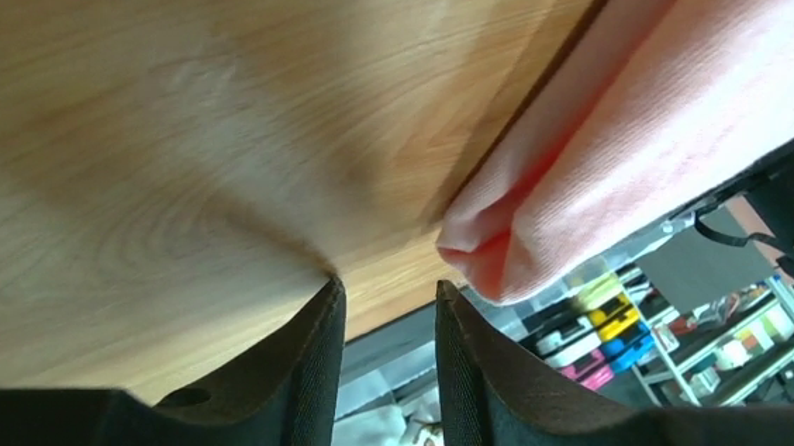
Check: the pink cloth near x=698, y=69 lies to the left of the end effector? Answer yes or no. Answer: No.
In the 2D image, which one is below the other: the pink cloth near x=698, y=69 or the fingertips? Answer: The fingertips.
